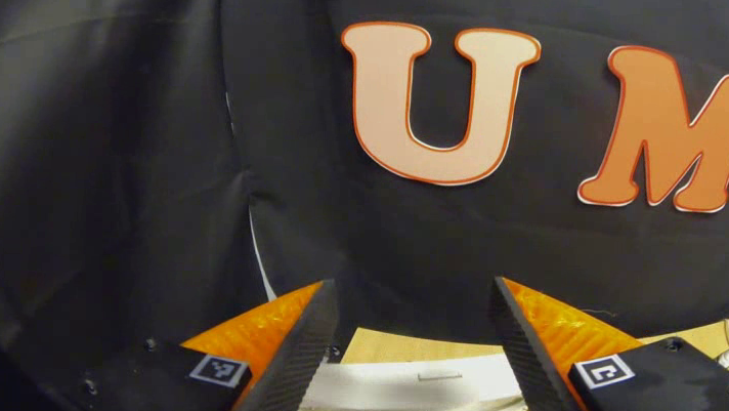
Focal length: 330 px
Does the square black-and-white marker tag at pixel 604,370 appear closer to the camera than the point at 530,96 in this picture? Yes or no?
yes
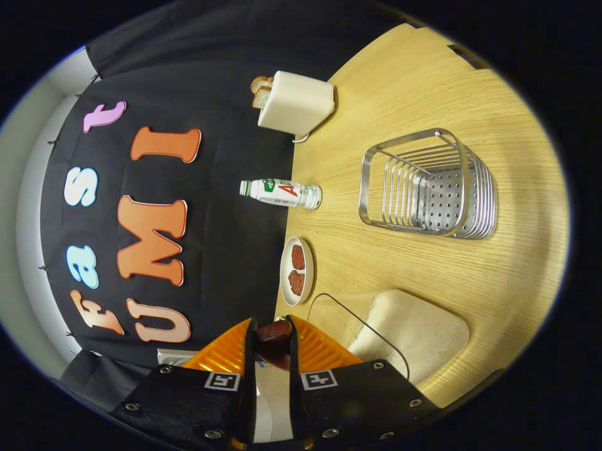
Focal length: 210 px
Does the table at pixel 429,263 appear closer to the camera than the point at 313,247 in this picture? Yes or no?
yes
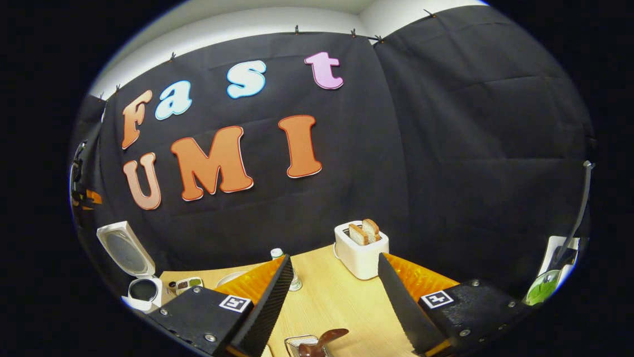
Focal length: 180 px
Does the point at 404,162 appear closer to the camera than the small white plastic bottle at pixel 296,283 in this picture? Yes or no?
no
